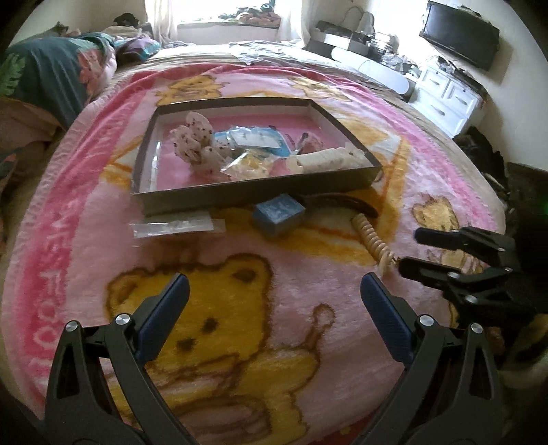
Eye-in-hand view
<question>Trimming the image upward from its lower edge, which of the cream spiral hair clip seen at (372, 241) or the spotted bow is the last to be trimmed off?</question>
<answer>the spotted bow</answer>
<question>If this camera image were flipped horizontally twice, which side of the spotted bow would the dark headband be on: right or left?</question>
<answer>right</answer>
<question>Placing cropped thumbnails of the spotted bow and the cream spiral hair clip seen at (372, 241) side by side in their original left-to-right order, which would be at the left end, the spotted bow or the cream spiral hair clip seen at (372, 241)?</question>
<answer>the spotted bow</answer>
